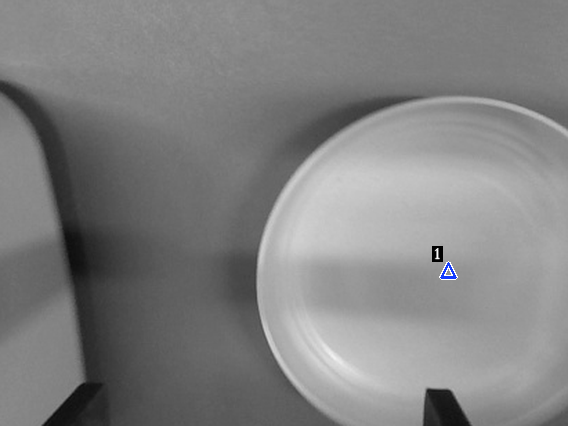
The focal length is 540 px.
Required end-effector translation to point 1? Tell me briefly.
Point 1 is 94 millimeters to the right, 18 millimeters up and 142 millimeters forward.
